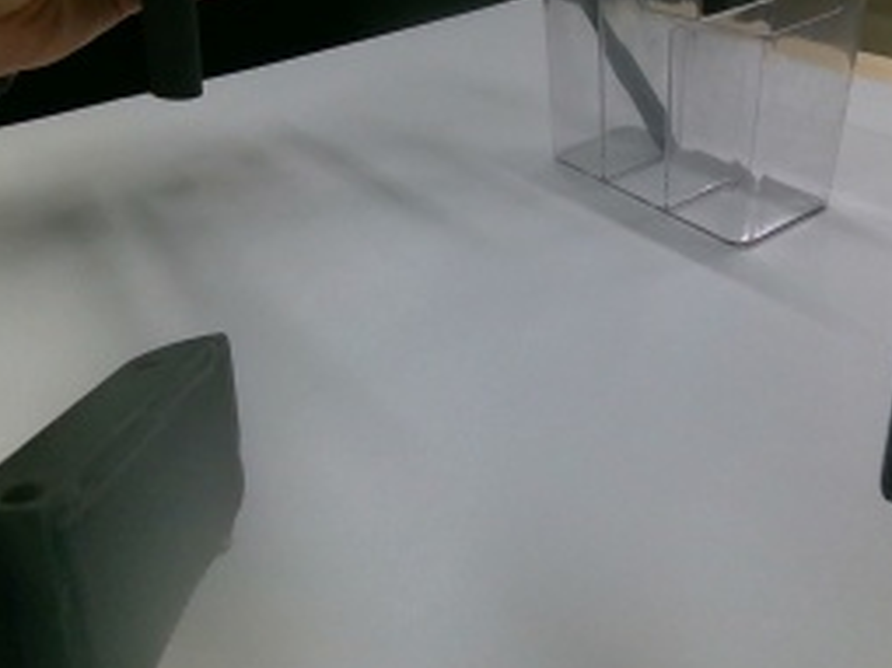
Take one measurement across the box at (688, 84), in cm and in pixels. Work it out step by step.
Physical size ≈ 13.1 cm
Edge pixels: (549, 68), (848, 103)
Size in pixels = √((848 − 549)² + (103 − 68)²) = 301 px
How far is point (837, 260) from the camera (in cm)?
29.1
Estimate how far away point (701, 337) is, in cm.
26.1
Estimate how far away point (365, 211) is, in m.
0.360
